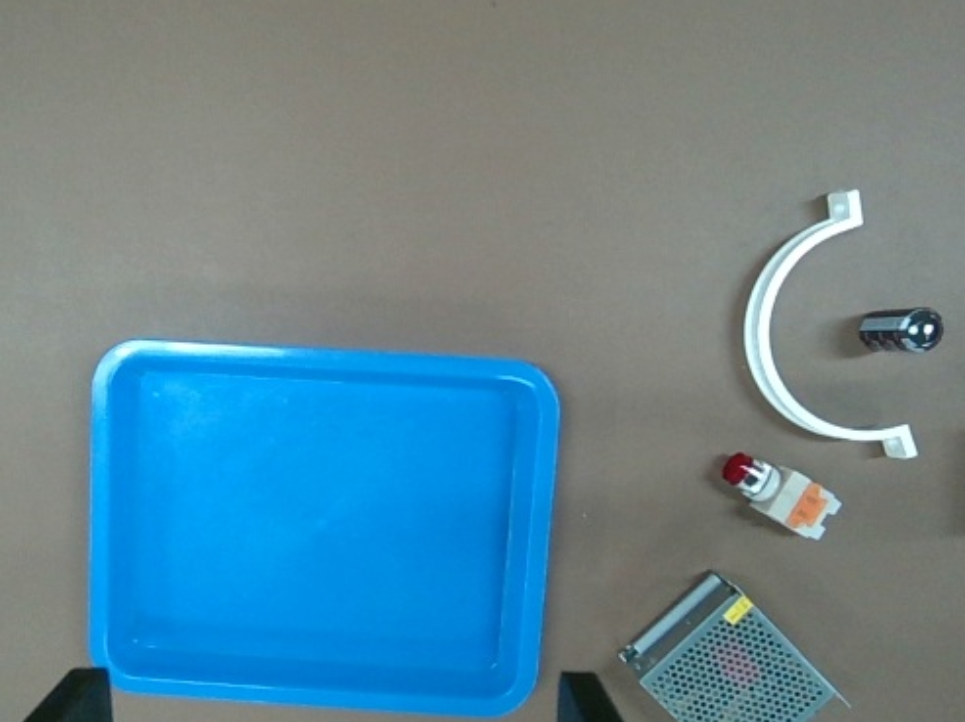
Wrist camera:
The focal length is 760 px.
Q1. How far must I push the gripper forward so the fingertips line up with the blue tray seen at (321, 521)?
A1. 0.411 m

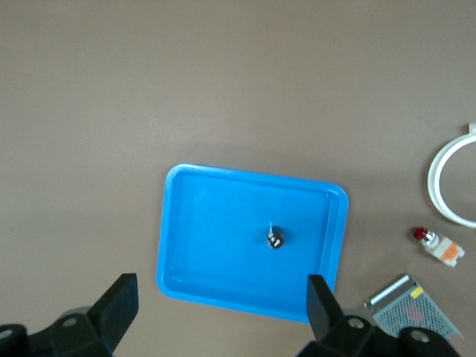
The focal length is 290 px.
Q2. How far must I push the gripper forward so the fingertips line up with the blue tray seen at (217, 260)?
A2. 0.397 m

